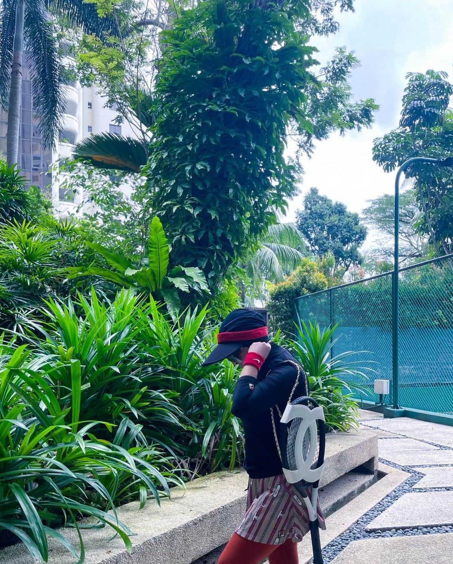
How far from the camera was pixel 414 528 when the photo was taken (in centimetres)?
378

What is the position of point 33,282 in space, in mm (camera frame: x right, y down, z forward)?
(-2434, 5, 6592)

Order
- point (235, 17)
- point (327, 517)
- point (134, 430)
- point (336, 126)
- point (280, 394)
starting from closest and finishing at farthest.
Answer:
point (280, 394)
point (134, 430)
point (327, 517)
point (235, 17)
point (336, 126)

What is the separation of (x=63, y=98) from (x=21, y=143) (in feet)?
66.9

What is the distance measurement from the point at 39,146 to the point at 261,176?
3794 cm

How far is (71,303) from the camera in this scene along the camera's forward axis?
4135 mm

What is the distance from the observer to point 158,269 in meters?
6.73

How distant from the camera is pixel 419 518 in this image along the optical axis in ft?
12.9

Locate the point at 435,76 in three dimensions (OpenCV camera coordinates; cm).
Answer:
(861, -844, 2144)

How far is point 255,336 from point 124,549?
1141 mm

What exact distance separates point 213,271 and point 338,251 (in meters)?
46.1

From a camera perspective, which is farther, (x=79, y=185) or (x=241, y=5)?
(x=79, y=185)

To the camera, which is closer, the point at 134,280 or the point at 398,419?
the point at 134,280

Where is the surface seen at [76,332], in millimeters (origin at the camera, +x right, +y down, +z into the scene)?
(-1029, 345, 3580)

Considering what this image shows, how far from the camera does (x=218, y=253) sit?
787 centimetres

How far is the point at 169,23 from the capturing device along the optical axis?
477 inches

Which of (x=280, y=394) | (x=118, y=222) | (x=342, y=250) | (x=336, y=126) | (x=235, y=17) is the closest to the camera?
(x=280, y=394)

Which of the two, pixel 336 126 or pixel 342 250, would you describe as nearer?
pixel 336 126

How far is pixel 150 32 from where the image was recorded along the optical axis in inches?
539

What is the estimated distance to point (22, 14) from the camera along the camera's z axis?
1920cm

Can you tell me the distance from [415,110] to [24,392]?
22.2m

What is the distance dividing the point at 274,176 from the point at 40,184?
126ft

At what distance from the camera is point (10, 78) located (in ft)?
71.7
